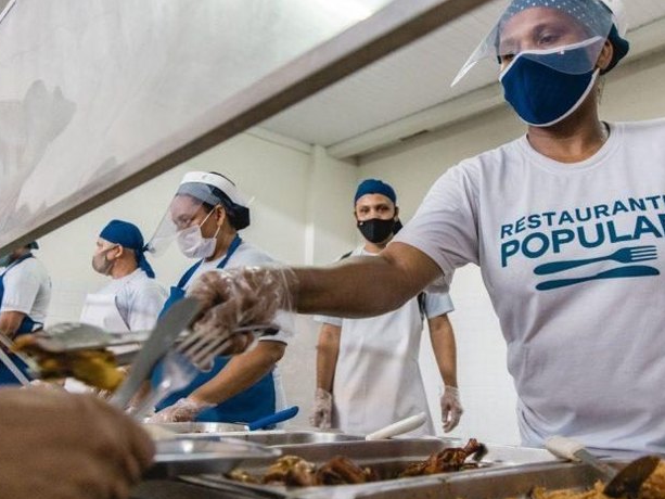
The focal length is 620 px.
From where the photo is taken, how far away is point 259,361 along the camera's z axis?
2.11 m

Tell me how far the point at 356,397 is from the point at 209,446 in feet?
8.15

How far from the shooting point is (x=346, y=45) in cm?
57

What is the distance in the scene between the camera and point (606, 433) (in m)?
1.10

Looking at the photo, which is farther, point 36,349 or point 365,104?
point 365,104

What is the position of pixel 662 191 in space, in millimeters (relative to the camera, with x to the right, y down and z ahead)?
(637, -112, 1170)

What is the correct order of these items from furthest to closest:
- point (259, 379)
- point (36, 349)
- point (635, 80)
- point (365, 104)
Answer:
point (365, 104)
point (635, 80)
point (259, 379)
point (36, 349)

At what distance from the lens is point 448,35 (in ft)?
13.6

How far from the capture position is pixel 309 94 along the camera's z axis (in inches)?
26.0

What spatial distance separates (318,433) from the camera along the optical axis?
1.24 meters

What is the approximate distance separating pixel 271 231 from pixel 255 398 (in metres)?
3.90

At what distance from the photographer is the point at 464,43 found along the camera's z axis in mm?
4246

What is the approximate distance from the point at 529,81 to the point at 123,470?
104cm

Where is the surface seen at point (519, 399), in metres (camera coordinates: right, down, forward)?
(0.39, 0.31, 1.28)

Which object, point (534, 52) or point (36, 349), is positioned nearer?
point (36, 349)

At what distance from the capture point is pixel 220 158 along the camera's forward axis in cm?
595

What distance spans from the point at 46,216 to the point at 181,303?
1.84 feet

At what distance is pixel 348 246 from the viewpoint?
264 inches

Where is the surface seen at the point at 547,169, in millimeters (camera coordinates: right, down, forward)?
(448, -166, 1277)

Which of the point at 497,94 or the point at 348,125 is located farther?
the point at 348,125

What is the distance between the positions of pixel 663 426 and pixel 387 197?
2305 mm

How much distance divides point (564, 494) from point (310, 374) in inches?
209

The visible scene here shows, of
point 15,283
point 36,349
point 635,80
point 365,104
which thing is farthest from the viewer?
point 365,104
